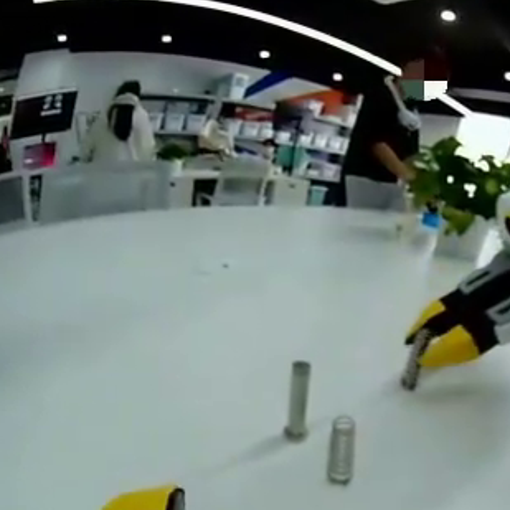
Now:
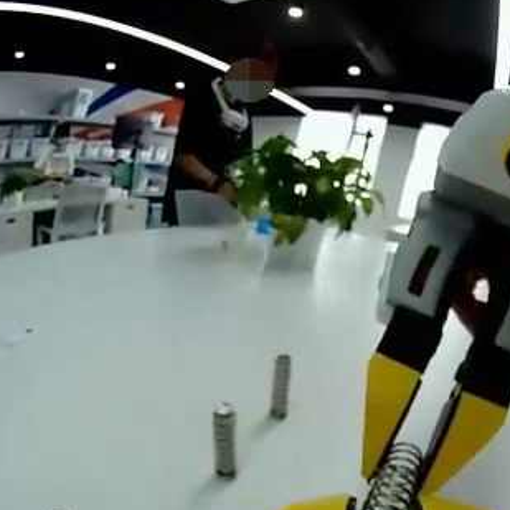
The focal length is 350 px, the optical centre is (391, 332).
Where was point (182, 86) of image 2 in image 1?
[339, 78]
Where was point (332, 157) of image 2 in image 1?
[498, 162]
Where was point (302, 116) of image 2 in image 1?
[461, 117]
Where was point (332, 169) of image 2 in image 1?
[500, 173]
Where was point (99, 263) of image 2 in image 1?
[279, 227]
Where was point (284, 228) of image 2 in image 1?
[454, 221]
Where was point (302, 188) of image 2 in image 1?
[472, 188]
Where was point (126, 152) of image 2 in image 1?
[285, 135]
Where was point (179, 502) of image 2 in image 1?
[366, 397]
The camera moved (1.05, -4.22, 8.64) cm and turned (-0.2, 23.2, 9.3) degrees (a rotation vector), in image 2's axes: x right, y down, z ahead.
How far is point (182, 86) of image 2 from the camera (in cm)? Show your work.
Same point in image 1: (339, 78)
Lens distortion: too large to triangulate
Depth by eye ≈ 342.0 cm
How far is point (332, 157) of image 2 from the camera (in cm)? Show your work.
Same point in image 1: (498, 162)
Lens distortion: too large to triangulate
Depth by eye ≈ 78.7 cm
